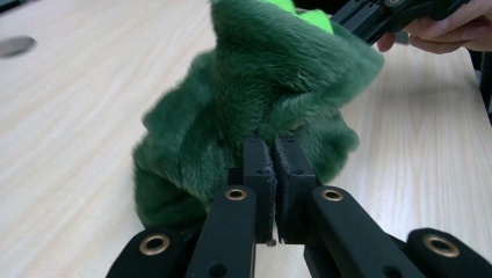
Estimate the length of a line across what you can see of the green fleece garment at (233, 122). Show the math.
Actual span ≈ 11.1 cm
Endpoints: (160, 99), (346, 158)
Apparent span = √((346 − 160)² + (158 − 99)²) = 195 px
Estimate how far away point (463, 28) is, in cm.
19.2
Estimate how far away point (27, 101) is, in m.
0.240
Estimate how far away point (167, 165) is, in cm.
12.8
